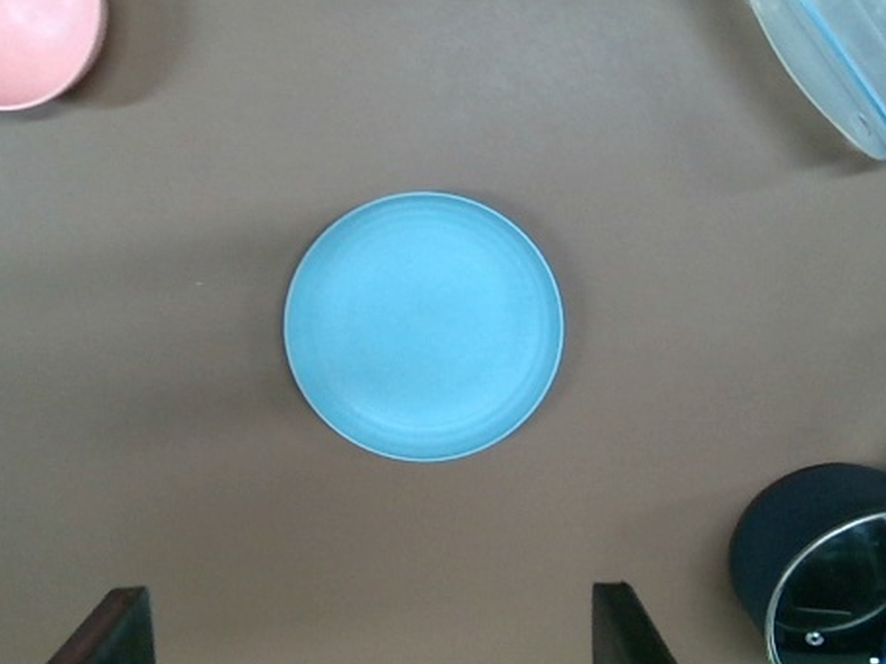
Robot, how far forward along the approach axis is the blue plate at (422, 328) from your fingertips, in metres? 0.400
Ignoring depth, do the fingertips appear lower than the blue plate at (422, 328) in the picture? yes
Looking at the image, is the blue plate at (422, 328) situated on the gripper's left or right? right
